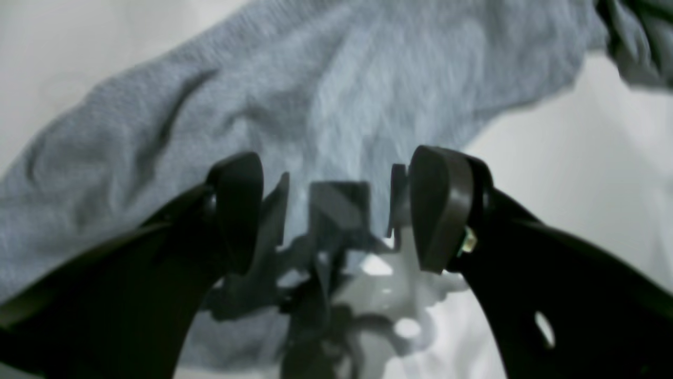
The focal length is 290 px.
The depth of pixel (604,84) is 21.0 cm.
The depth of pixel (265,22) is 19.3 cm.
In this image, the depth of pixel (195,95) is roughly 18.2 cm.
